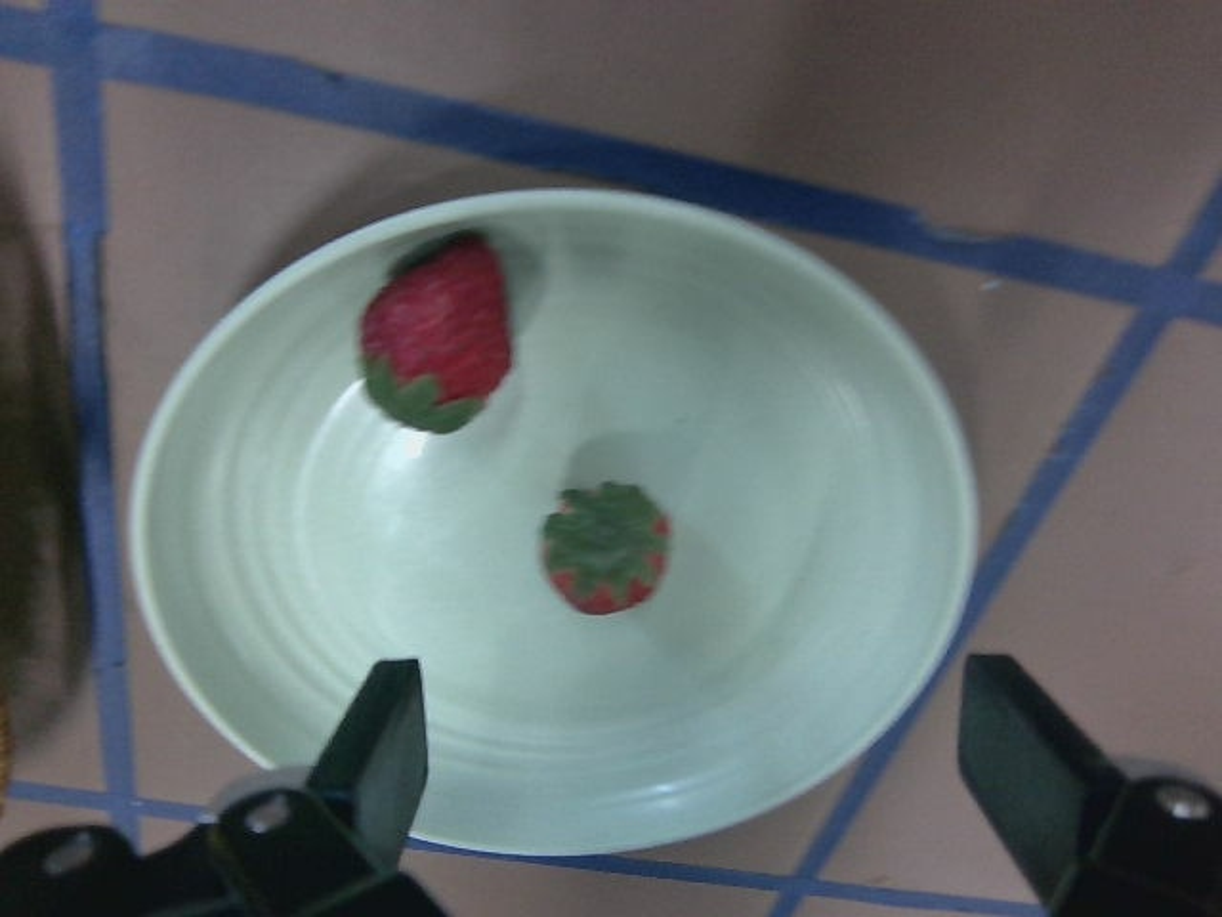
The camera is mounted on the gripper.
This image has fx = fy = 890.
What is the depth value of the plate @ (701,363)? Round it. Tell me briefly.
Roughly 20cm from the viewpoint.
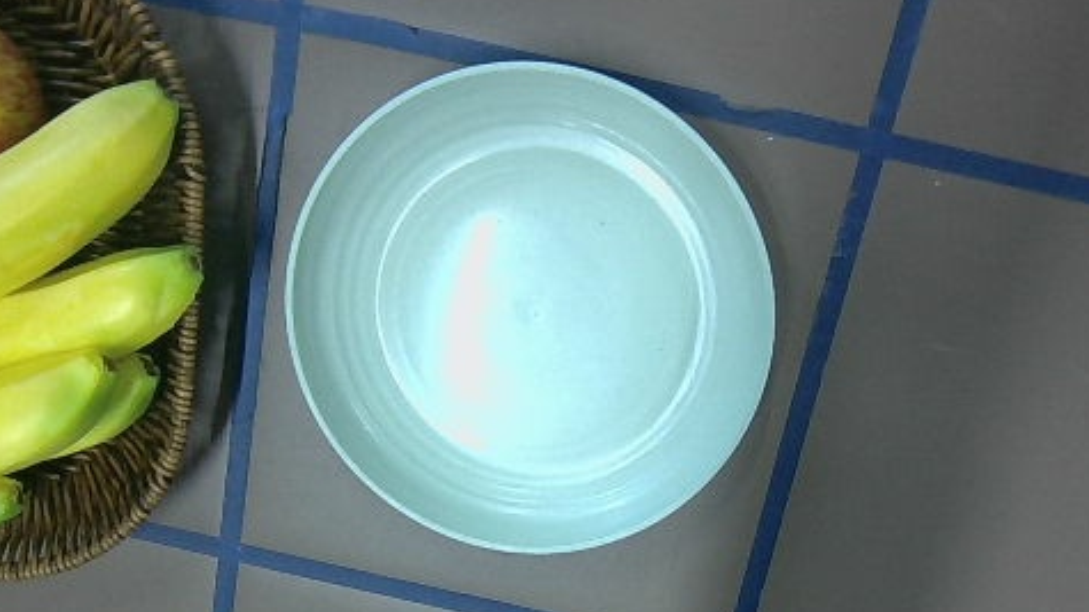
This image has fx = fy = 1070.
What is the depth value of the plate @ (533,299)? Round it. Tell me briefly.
Roughly 44cm from the viewpoint.
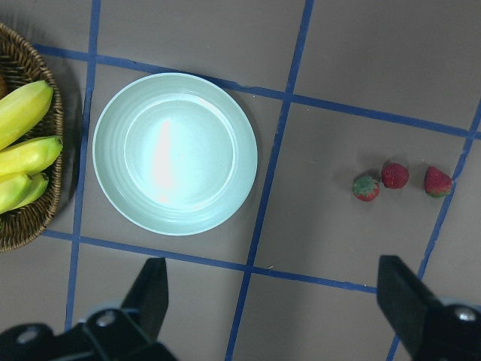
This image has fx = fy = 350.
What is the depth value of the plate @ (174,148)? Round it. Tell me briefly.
Roughly 44cm from the viewpoint.
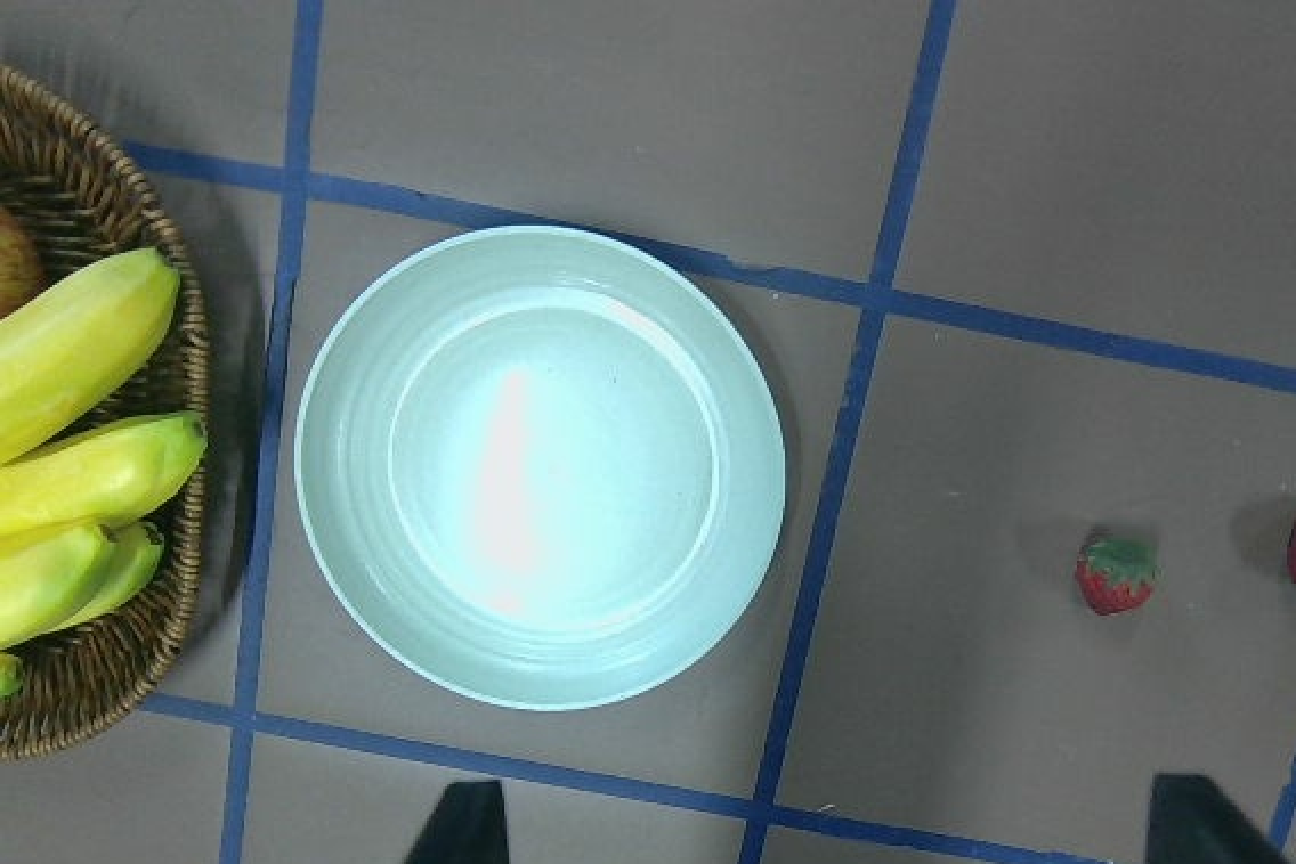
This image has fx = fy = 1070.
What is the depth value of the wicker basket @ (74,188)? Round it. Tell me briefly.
Roughly 41cm from the viewpoint.
